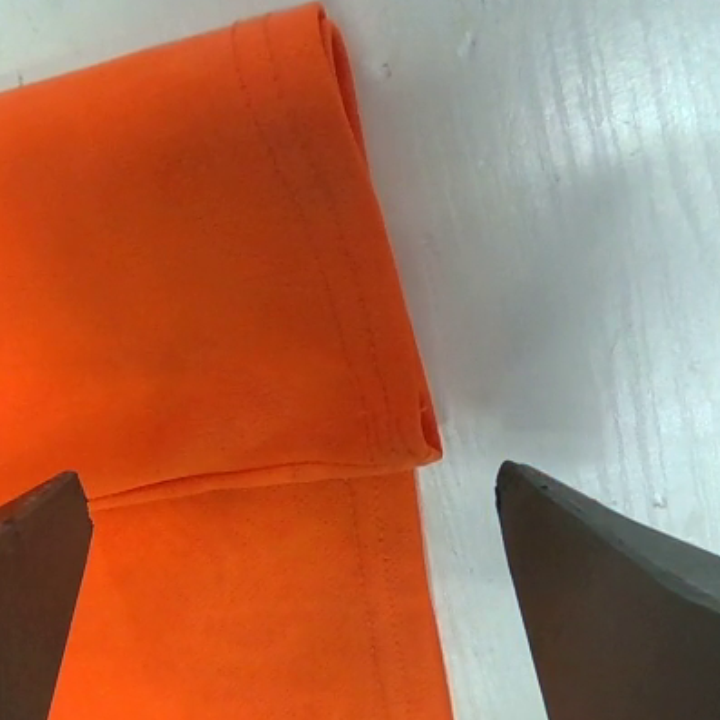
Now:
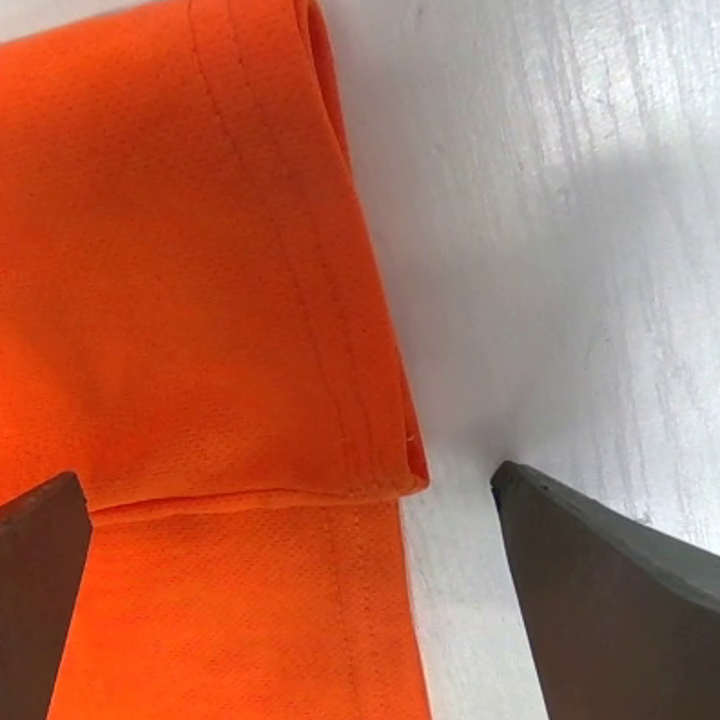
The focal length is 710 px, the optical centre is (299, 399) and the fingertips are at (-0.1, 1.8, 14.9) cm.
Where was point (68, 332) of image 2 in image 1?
[119, 323]
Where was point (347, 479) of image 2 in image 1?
[368, 450]
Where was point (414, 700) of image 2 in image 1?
[432, 673]
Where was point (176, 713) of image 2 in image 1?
[208, 689]
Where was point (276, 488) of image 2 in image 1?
[303, 461]
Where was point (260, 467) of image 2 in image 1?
[289, 441]
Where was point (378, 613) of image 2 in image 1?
[397, 585]
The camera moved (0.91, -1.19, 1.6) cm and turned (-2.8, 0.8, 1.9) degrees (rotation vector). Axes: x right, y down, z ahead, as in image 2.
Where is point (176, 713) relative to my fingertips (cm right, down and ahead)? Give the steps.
Match in image 1: (208, 689)
Lens distortion: small
Without the rotation = (208, 689) rotated by (2.8, -0.8, -1.9) degrees = (209, 653)
Shift in y = 653 - 713 = -60 px
Pixels from centre = 653 - 399 = 254 px
Depth = (focal length * move down - pixels from centre * move ahead) / shift = (710 * (-1.19) - 254 * 1.6) / (-60) = (-844.9 - 406.4) / (-60) = -1251.3 / (-60) = 20.9 cm
Right of the camera = (x - centre x) * depth / focal length = (176 - 299) * 20.9 / 710 = -3.6 cm
Down from the camera = (y - centre y) * depth / focal length = (713 - 399) * 20.9 / 710 = 9.2 cm
From the fingertips = (right, down, depth) - fingertips = (-3.6, 9.2, 20.9) - (-0.1, 1.8, 14.9) = (-3.5, 7.4, 6.0) cm
Between the fingers? no
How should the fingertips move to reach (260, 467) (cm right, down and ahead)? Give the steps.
Match in image 1: (289, 441)
Lens distortion: small
Without the rotation = (289, 441) rotated by (2.8, -0.8, -1.9) degrees = (280, 407)
Shift in y = 407 - 467 = -60 px
Pixels from centre = 407 - 399 = 8 px
Depth = (focal length * move down - pixels from centre * move ahead) / shift = (710 * (-1.19) - 8 * 1.6) / (-60) = (-844.9 - 12.8) / (-60) = -857.7 / (-60) = 14.3 cm
Right of the camera = (x - centre x) * depth / focal length = (260 - 299) * 14.3 / 710 = -0.8 cm
Down from the camera = (y - centre y) * depth / focal length = (467 - 399) * 14.3 / 710 = 1.4 cm
From the fingertips = (right, down, depth) - fingertips = (-0.8, 1.4, 14.3) - (-0.1, 1.8, 14.9) = (-0.7, -0.4, -0.6) cm
Between the fingers? yes
